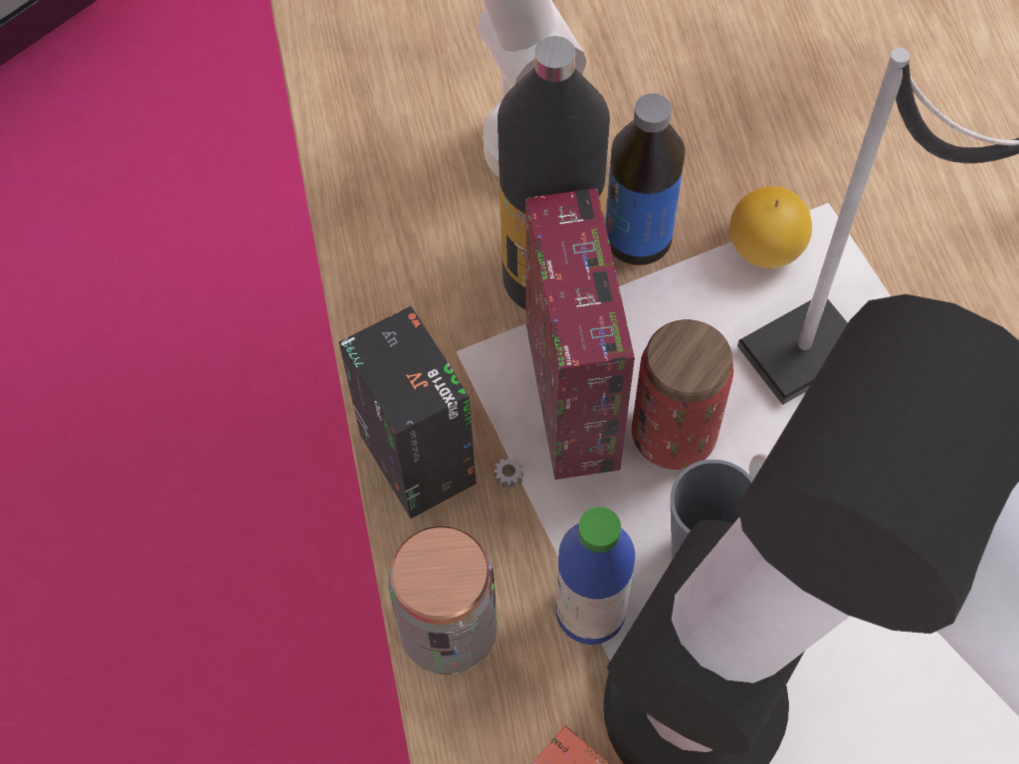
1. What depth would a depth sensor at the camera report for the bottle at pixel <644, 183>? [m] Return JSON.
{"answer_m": 1.3}
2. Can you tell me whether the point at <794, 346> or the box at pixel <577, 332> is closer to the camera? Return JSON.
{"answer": "box at pixel <577, 332>"}
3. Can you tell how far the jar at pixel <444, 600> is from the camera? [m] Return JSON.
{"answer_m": 1.1}
